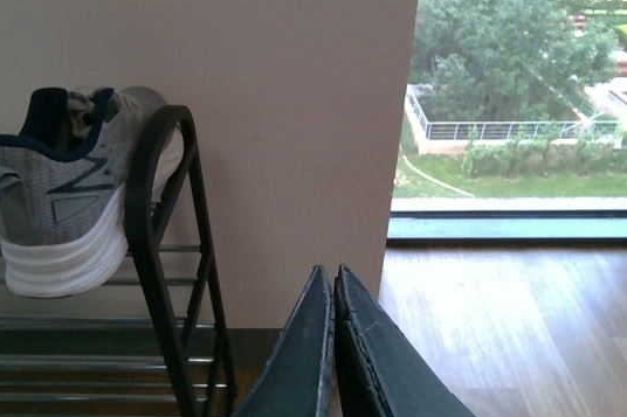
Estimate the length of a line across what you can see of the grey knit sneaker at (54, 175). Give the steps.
Physical span ≈ 15.7 cm
Edge pixels: (23, 294), (76, 94)
Span in the image = √((76 − 23)² + (294 − 94)²) = 207 px
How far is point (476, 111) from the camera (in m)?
1.012
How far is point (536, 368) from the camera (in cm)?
84.4
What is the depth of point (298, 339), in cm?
7.4
